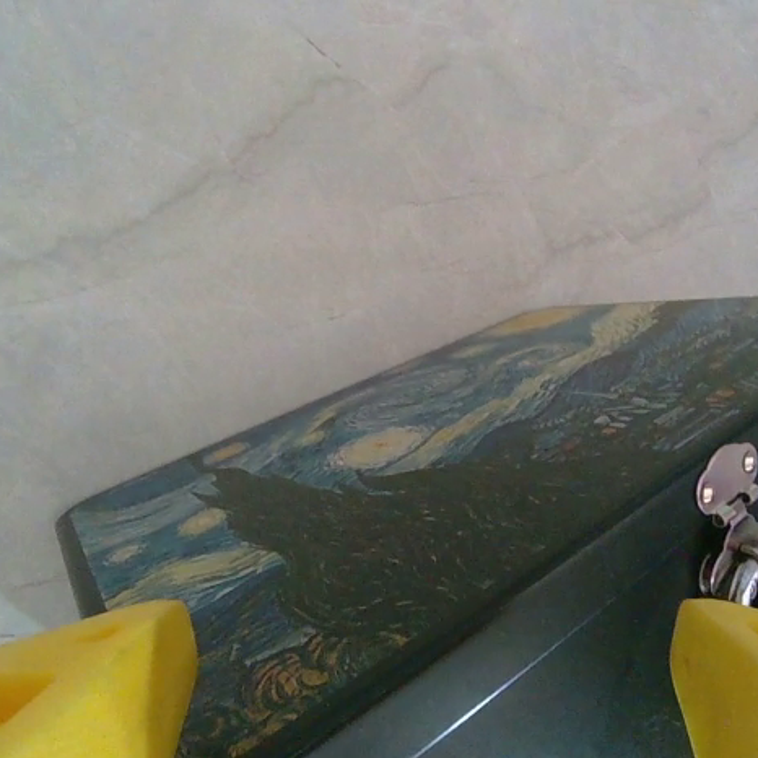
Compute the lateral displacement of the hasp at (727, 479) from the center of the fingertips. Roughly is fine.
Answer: That's 63 mm right.
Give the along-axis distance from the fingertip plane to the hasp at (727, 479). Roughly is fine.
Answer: About 45 mm, forward only.
